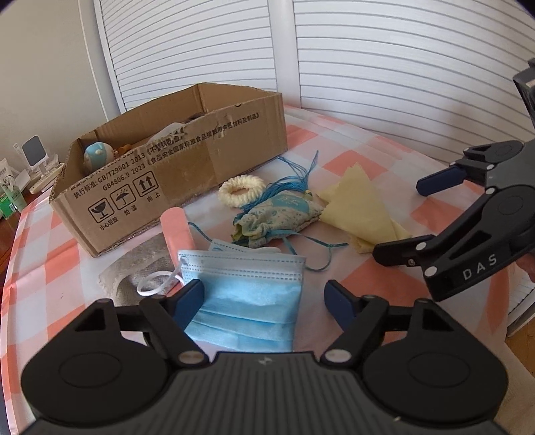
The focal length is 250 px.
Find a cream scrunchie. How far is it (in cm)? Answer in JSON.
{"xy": [255, 186], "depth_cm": 24.3}
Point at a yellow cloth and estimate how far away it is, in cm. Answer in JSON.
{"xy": [355, 209], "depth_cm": 18.4}
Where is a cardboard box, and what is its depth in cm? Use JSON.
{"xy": [104, 207], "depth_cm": 18.9}
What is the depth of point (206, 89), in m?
0.39
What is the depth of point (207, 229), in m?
0.22
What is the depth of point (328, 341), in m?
0.14
